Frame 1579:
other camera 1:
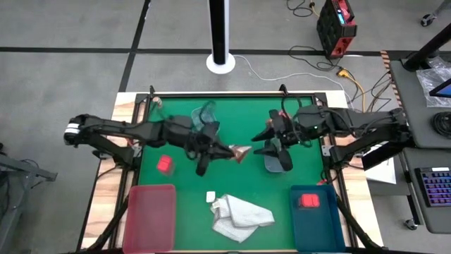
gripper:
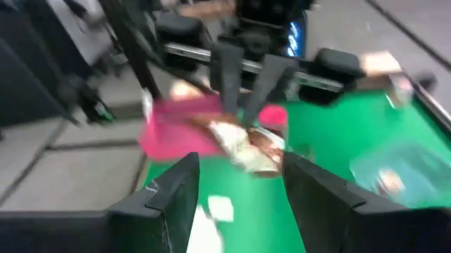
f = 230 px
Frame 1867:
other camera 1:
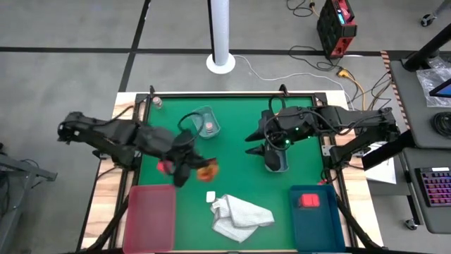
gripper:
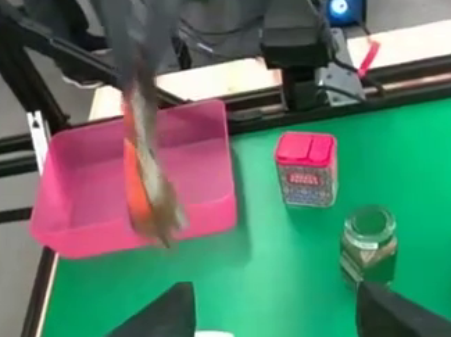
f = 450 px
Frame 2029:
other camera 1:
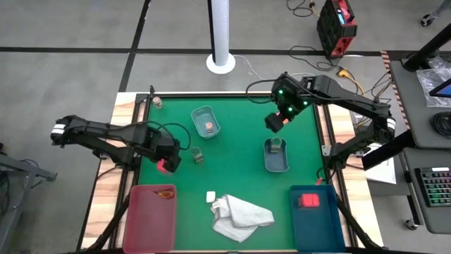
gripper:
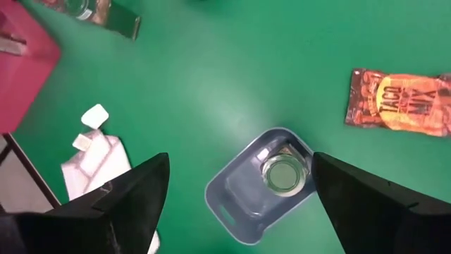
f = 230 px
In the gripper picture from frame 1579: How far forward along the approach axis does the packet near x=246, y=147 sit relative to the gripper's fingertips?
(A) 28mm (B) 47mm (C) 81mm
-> B
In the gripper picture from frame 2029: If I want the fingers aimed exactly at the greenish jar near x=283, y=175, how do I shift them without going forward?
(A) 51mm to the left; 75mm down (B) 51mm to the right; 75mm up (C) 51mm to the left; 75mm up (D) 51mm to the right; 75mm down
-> D
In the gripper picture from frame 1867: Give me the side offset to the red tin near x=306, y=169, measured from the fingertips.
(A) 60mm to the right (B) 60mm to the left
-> A
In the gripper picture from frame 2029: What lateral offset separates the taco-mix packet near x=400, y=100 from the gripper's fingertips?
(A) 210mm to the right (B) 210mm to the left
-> A
